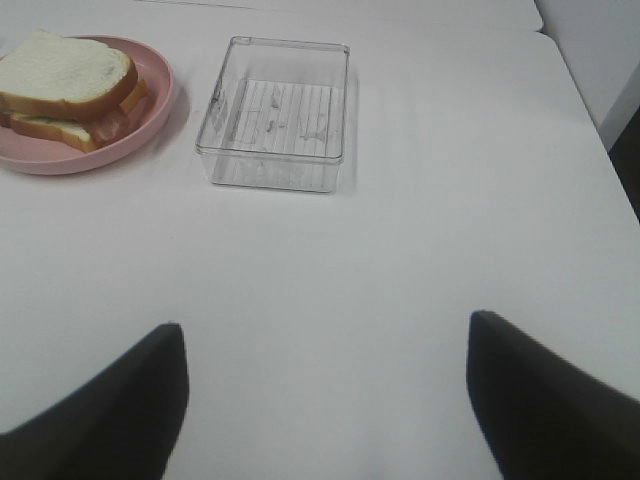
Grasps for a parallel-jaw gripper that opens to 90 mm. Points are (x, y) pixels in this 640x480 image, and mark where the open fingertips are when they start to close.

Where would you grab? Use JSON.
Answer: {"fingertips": [[198, 108], [241, 107]]}

